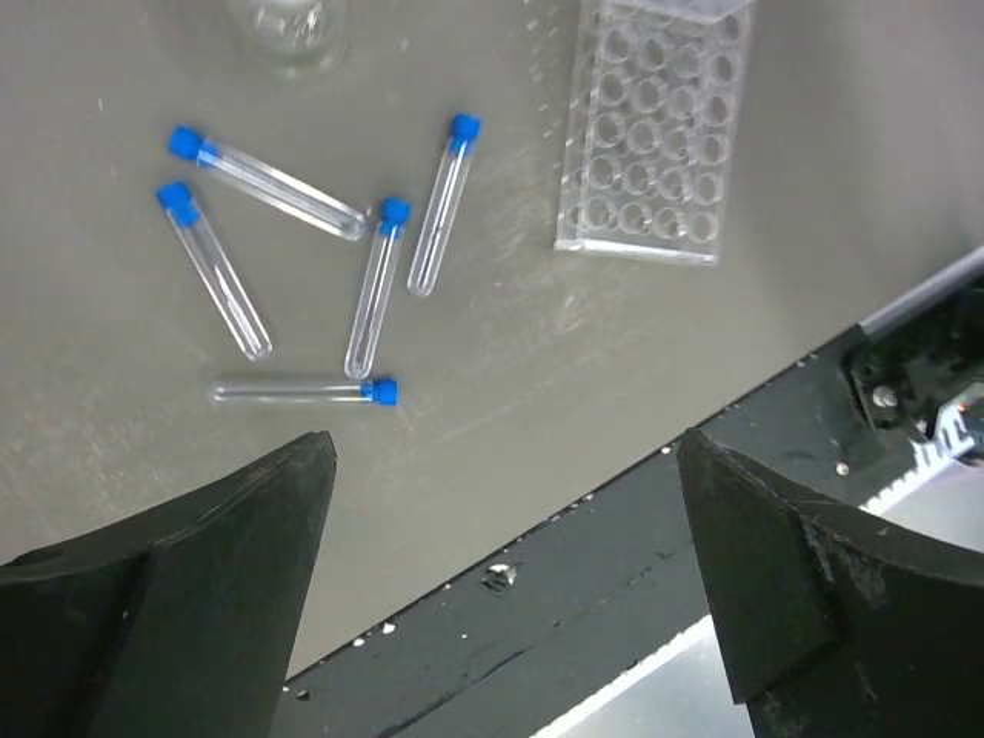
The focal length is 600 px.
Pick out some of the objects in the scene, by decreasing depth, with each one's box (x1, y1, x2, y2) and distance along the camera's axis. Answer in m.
test tube with blue cap: [211, 375, 400, 407]; 0.294 m
test tube with blue cap: [344, 197, 411, 380]; 0.294 m
test tube with blue cap: [407, 114, 481, 297]; 0.292 m
clear plastic tube rack: [555, 0, 755, 264]; 0.286 m
test tube with blue cap: [157, 181, 272, 361]; 0.273 m
test tube with blue cap: [169, 126, 367, 241]; 0.270 m
clear glass beaker: [226, 0, 347, 77]; 0.267 m

